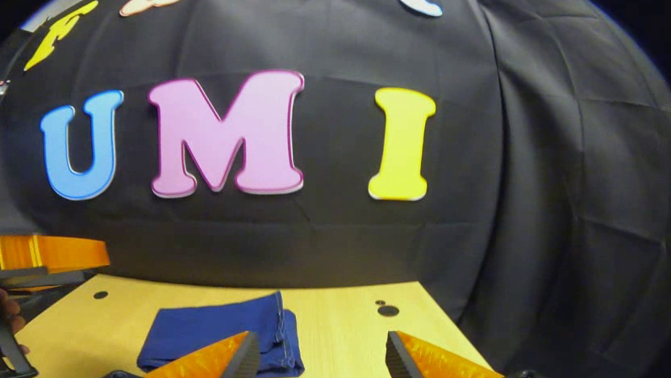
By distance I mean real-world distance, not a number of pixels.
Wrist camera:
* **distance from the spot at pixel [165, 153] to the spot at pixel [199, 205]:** 160 millimeters.
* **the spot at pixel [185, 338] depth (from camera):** 375 millimeters.
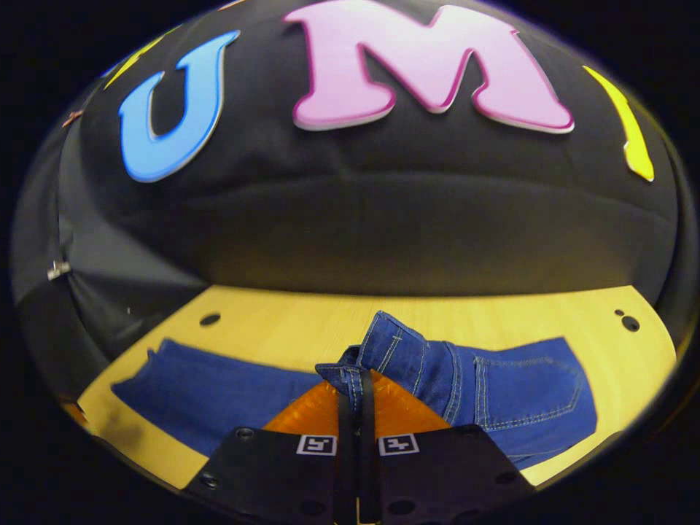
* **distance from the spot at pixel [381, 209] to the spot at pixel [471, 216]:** 127 millimeters.
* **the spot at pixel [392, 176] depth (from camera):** 273 millimeters.
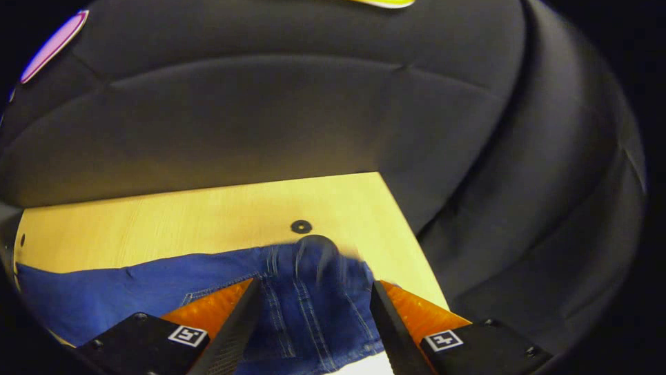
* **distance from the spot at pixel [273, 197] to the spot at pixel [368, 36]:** 258 millimeters.
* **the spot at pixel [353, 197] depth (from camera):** 309 millimeters.
